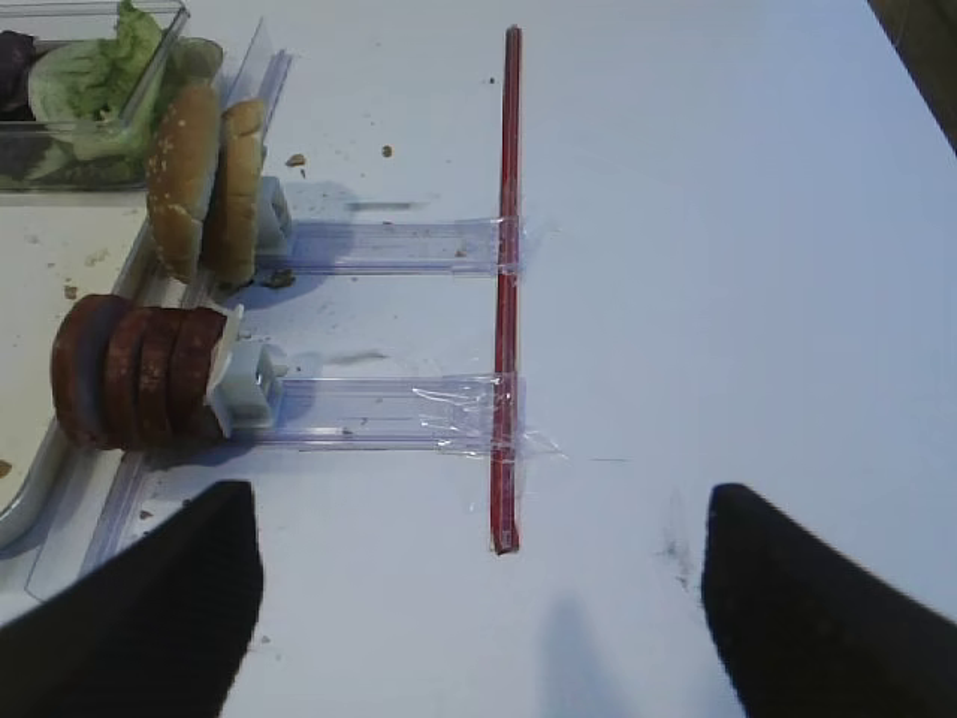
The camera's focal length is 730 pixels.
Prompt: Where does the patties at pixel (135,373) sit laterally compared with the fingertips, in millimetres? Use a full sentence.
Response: The horizontal offset in the image from the tool tip to the patties at pixel (135,373) is 137 millimetres left.

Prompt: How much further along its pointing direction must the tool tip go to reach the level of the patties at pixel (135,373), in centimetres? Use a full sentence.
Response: Only counting the approach direction, the patties at pixel (135,373) is forward of the fingertip plane by 16.8 centimetres.

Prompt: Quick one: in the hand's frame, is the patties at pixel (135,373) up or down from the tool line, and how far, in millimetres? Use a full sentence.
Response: In the gripper's own frame, the vertical correction needed to align with the patties at pixel (135,373) is 47 millimetres down.

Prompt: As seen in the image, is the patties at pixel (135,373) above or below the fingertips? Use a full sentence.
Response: The patties at pixel (135,373) appears above the fingertips in the image.

